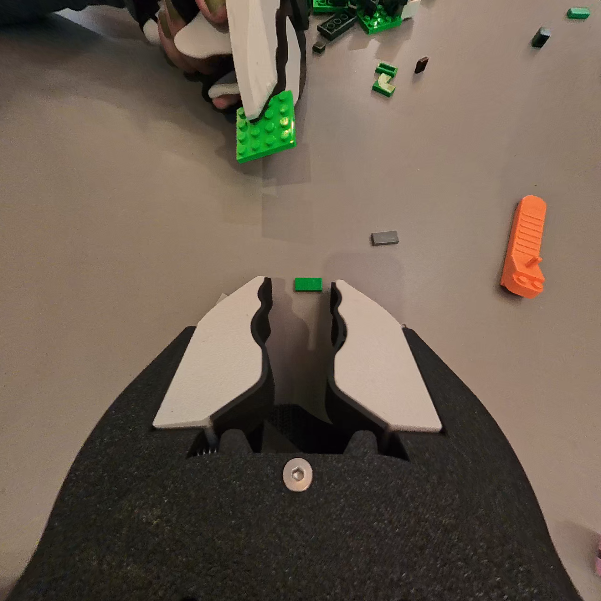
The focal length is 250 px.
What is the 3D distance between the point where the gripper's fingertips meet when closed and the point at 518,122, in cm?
20.9

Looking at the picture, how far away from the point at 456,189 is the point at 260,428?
195 mm

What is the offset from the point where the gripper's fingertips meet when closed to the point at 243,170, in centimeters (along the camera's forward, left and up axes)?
(3.2, 4.0, 8.1)

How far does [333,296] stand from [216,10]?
0.155 m

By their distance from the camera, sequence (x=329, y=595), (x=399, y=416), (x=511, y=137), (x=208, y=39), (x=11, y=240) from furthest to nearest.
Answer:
(x=511, y=137), (x=11, y=240), (x=208, y=39), (x=399, y=416), (x=329, y=595)

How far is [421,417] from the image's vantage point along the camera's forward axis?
6.4 centimetres

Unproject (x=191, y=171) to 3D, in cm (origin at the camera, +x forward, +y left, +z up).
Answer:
(17.4, 7.5, 8.9)

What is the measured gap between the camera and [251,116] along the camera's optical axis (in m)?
0.127

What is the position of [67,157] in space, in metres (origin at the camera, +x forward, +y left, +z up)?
(0.176, 0.163, 0.100)

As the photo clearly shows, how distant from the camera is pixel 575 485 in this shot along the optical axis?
0.123 meters

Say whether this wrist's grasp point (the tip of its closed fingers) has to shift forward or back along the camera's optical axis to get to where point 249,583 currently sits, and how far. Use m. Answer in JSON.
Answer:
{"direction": "back", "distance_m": 0.106}

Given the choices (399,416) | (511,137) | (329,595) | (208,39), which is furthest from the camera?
(511,137)

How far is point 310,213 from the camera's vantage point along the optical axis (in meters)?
0.166

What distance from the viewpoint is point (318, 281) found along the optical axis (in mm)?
149

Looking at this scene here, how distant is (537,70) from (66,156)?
0.367 metres

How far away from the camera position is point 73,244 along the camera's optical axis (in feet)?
0.517

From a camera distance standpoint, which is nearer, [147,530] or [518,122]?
[147,530]

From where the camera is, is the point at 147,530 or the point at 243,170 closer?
the point at 147,530

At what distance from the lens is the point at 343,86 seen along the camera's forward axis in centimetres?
19.8

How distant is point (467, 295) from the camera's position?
151mm

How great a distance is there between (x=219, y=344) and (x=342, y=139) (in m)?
0.175

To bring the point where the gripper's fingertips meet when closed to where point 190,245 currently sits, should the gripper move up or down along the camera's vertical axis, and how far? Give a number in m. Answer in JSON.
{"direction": "up", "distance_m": 0.025}

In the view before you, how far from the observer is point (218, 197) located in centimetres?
16.9

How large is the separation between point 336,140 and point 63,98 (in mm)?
209

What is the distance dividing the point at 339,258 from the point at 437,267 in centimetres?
6.1

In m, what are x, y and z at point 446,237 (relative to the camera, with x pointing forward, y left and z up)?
(0.162, -0.094, 0.041)

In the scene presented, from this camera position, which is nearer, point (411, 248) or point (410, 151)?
point (411, 248)
